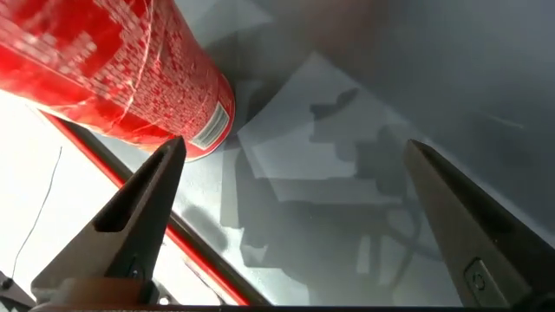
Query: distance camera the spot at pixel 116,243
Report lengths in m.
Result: 0.071 metres
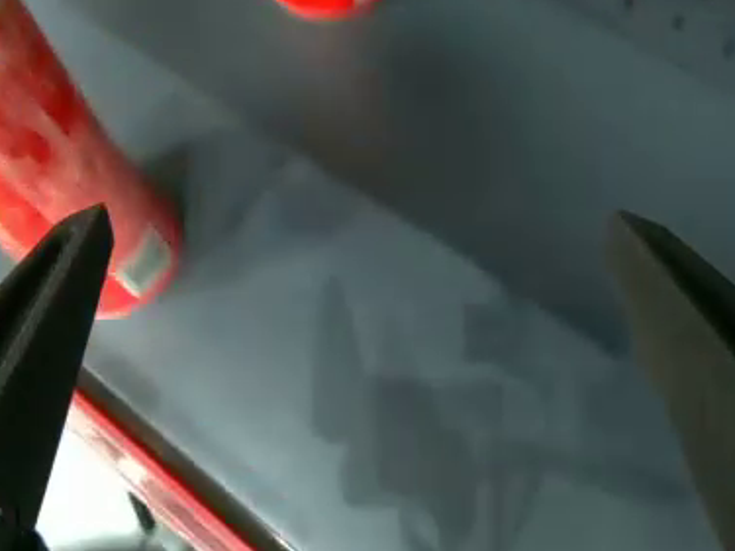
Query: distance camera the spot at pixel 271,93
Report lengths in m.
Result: 0.344 metres
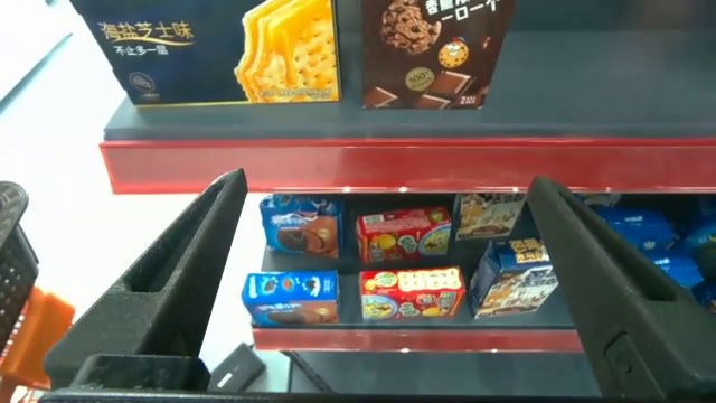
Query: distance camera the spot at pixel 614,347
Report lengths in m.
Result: 0.084 metres
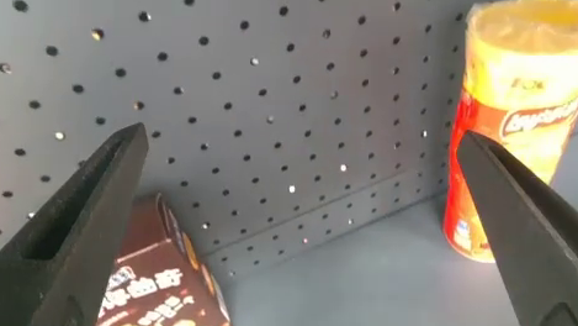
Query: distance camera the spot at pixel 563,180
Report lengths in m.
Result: 0.406 metres
